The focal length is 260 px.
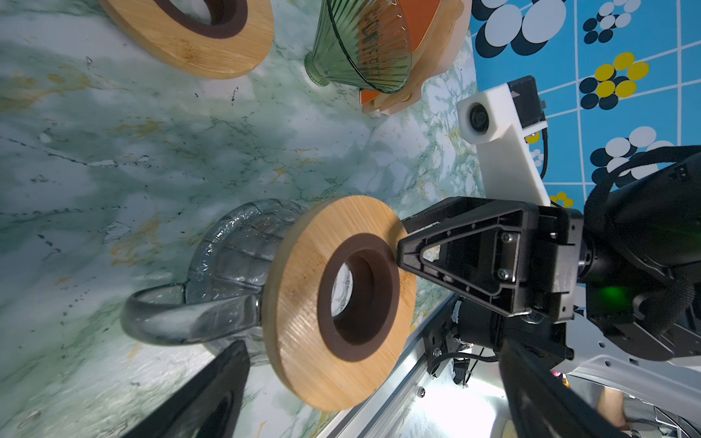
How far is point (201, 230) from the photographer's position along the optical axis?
18.6 centimetres

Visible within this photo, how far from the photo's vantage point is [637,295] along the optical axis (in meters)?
0.163

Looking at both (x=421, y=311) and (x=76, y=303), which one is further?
(x=421, y=311)

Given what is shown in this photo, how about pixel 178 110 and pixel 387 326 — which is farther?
pixel 178 110

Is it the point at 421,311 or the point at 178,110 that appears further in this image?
the point at 421,311

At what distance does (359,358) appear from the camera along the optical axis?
0.437 ft

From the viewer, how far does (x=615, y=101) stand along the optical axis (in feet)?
1.435

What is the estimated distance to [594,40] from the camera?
439mm

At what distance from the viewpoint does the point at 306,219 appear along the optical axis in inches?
4.69

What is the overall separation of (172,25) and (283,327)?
16.9cm

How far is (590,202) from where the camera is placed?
0.180 meters

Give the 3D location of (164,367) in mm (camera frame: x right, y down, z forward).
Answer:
(-112, 84, 173)

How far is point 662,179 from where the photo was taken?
0.145m

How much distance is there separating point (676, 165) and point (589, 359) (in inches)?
9.82

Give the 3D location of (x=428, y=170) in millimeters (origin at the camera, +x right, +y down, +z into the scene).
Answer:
(124, -72, 391)

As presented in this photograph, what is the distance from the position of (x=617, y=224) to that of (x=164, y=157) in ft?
1.008

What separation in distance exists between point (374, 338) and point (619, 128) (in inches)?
24.69

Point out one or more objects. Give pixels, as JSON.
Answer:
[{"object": "wooden ring", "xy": [303, 310]}]
